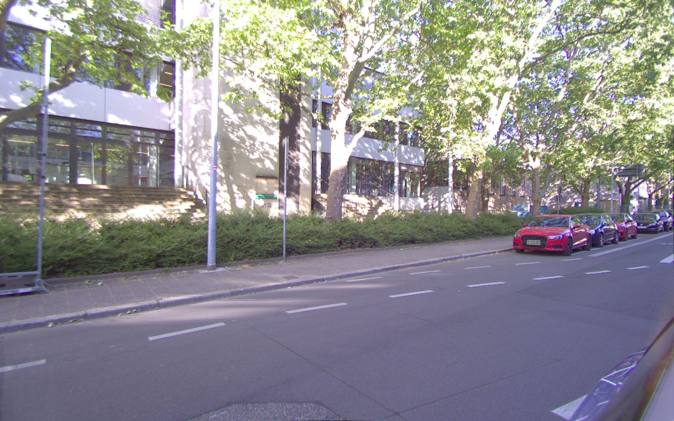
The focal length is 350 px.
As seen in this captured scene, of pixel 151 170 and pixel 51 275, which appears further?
pixel 151 170

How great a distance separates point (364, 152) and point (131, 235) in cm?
2329

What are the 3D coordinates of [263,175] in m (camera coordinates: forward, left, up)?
(17.78, 3.55, 1.53)

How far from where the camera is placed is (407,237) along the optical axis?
12932mm

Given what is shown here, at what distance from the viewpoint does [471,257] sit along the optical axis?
11576 millimetres

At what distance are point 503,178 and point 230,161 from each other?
41324 mm

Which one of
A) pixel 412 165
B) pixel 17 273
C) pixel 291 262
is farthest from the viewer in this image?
pixel 412 165

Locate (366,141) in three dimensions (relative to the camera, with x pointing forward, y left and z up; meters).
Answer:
(29.48, -2.85, 5.30)

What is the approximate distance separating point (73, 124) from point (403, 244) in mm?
20615

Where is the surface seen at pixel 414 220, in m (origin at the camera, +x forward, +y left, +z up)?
(14.78, -3.45, -0.57)

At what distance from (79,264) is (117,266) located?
0.63m

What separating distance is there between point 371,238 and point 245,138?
9.03m

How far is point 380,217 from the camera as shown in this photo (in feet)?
47.7

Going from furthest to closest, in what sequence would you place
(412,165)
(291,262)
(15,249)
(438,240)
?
(412,165) → (438,240) → (291,262) → (15,249)

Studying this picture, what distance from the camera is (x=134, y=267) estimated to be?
7.33 meters

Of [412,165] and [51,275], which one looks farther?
[412,165]

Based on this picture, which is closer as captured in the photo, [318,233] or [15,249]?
[15,249]

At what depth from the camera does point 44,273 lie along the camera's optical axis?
6.35 m

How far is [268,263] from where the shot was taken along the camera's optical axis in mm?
8927

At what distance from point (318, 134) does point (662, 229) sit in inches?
984

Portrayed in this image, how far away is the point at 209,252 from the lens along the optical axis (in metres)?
7.95

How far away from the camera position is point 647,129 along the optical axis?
27.9m

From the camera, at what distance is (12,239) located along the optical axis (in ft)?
21.7
